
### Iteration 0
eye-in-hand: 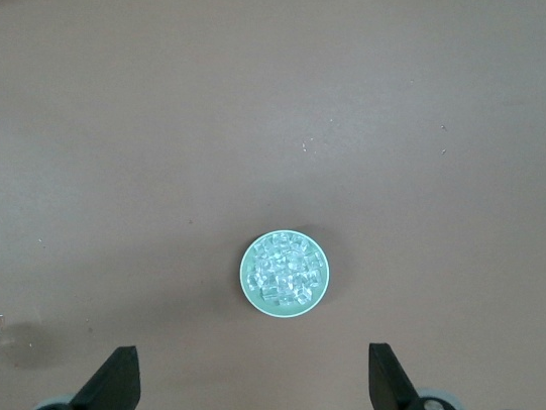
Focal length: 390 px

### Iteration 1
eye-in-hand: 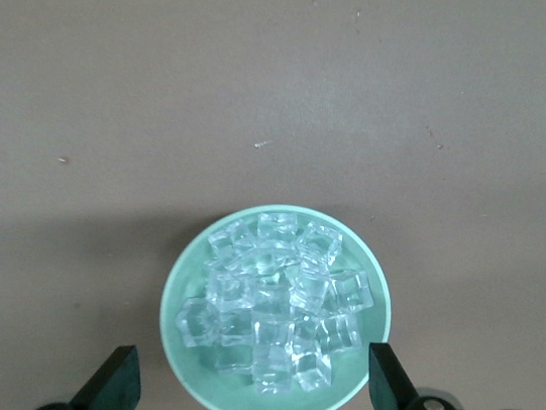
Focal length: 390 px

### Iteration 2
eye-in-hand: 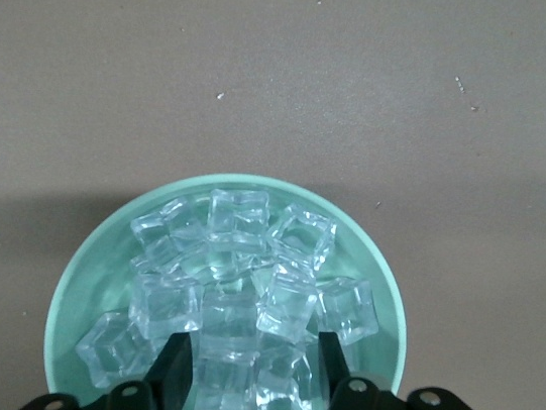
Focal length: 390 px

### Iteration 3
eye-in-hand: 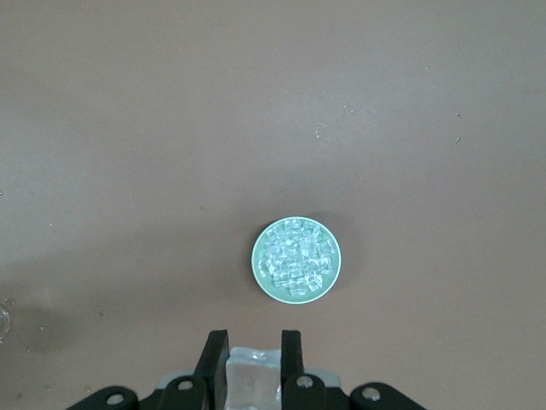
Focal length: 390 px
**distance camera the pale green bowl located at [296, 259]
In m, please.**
0.60 m

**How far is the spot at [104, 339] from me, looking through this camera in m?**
0.66 m

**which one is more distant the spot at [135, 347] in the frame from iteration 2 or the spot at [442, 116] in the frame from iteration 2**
the spot at [442, 116] in the frame from iteration 2

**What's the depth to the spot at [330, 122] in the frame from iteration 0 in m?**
0.62 m

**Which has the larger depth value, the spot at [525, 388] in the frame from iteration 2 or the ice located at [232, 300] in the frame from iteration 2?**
the spot at [525, 388] in the frame from iteration 2

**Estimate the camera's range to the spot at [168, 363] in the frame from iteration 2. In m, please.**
0.13 m

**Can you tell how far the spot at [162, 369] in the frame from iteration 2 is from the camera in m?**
0.13 m

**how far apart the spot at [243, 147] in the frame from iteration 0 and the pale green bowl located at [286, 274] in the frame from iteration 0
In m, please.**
0.21 m

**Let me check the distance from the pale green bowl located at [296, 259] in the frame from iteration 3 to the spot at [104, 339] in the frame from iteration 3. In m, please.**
0.36 m

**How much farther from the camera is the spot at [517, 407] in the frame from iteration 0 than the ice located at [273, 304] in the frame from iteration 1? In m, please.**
0.40 m

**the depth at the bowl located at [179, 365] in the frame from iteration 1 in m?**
0.23 m

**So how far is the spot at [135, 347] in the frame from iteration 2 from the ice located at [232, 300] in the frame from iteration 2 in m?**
0.04 m

